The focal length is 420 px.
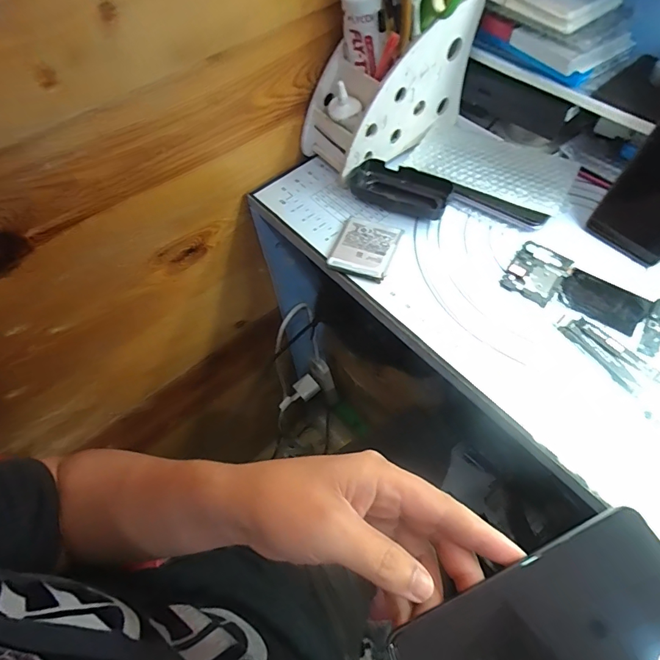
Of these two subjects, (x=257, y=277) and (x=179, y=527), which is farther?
(x=257, y=277)

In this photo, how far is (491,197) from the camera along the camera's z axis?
44.5 cm

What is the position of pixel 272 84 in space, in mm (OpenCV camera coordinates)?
(-57, -247, 424)

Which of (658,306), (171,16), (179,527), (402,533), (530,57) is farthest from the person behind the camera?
(530,57)

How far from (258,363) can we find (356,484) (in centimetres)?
54.3

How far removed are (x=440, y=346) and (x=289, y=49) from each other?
0.319m

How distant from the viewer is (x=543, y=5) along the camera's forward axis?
385mm

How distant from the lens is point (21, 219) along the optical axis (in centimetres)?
35.2

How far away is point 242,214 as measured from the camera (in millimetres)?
507

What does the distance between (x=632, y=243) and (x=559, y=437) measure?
8.17 inches

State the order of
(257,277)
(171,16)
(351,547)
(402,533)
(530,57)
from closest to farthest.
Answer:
(351,547) → (402,533) → (171,16) → (530,57) → (257,277)

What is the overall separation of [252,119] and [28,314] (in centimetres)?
29.5

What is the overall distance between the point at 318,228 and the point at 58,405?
0.380 m

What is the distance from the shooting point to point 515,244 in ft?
1.409

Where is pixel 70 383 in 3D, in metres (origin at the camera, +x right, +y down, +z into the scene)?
(-0.311, 0.065, 0.505)

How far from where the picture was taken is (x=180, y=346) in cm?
58.2

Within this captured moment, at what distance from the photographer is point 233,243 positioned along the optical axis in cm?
53.5

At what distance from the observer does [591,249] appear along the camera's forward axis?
0.422 m

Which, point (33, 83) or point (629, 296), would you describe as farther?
point (629, 296)

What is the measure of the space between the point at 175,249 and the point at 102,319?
0.113 metres

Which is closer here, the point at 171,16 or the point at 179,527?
the point at 179,527

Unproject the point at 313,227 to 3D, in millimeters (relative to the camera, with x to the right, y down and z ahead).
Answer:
(-18, -111, 459)

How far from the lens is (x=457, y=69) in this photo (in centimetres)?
46.4
